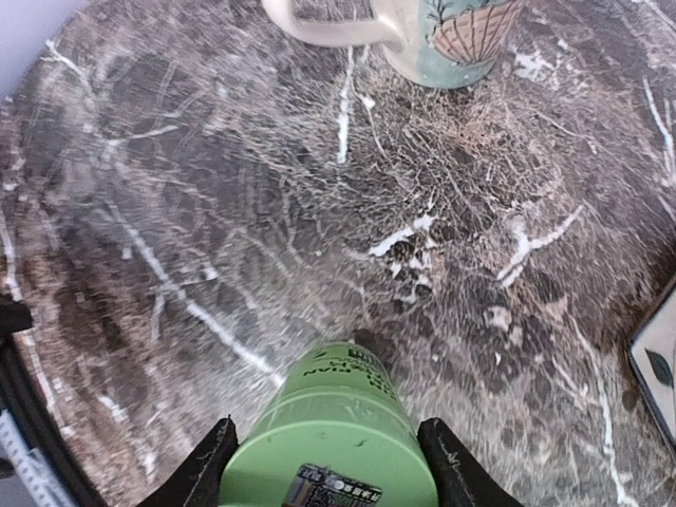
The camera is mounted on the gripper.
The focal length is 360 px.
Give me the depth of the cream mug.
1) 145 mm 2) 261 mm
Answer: 1) 145 mm
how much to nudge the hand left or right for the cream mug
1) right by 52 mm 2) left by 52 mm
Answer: 1) right by 52 mm
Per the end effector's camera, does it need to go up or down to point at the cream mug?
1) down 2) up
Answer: 2) up
